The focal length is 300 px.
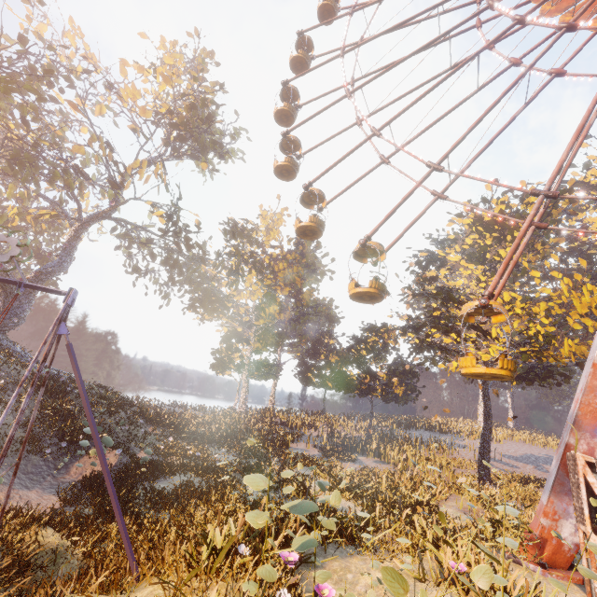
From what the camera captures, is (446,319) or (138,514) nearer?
(138,514)

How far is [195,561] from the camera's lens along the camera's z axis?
19.7 feet

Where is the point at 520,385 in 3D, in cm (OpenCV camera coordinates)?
(4416, 1731, 5925)

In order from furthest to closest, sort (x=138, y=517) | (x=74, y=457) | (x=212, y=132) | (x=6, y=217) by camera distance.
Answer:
(x=212, y=132) → (x=6, y=217) → (x=74, y=457) → (x=138, y=517)

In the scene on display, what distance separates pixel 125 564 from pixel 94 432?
136 inches

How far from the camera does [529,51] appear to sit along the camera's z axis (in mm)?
15438

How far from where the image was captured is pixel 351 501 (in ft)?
44.3

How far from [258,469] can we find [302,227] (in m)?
13.0

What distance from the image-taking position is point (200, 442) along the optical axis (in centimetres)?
2078

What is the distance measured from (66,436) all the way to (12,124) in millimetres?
27230

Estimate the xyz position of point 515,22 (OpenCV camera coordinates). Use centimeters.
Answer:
(1021, -1297, 1405)

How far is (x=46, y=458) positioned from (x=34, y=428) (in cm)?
169

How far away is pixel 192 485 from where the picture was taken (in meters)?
13.8

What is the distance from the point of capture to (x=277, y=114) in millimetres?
21938

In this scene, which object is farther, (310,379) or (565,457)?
(310,379)

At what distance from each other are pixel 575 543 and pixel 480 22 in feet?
84.9

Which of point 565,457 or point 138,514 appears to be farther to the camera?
point 565,457

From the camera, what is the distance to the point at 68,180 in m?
17.6

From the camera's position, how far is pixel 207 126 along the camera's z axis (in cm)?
2845

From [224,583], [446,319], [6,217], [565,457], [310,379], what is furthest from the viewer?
[310,379]

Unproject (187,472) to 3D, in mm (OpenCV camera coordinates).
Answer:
(-5505, 8592, 14742)

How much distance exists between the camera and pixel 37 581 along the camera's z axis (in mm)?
6977

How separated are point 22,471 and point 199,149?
2964 centimetres
